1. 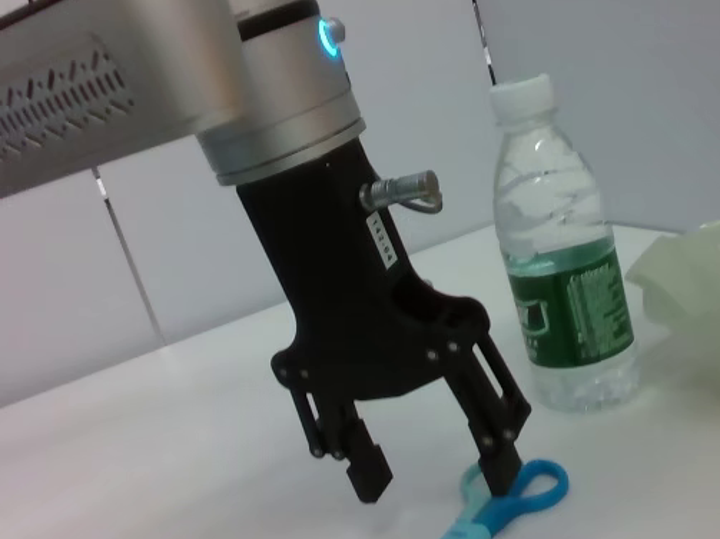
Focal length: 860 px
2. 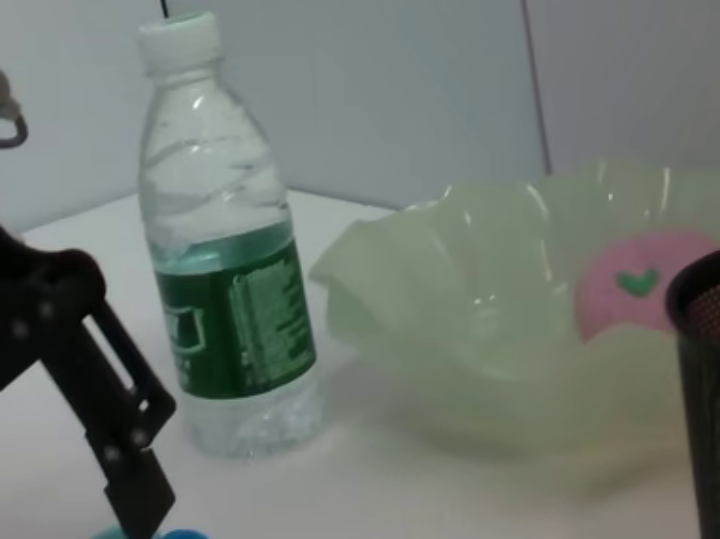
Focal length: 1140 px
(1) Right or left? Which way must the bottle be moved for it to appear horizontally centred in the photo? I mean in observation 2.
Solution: right
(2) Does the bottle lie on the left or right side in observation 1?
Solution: right
